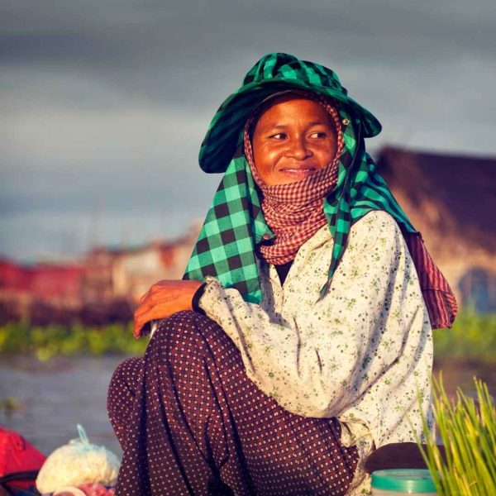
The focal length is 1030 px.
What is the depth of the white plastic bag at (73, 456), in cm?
342.2
